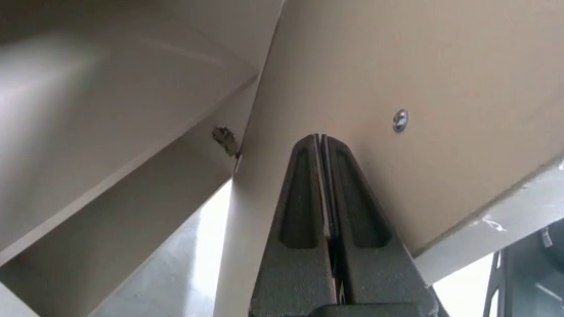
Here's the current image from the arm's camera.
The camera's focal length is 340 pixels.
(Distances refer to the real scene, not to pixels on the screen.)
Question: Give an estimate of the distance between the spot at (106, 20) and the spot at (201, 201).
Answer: 344 mm

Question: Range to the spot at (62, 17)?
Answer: 447 mm

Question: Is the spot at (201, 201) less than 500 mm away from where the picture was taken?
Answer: no

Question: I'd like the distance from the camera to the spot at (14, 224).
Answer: 290 mm

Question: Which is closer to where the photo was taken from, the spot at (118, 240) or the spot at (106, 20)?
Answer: the spot at (106, 20)

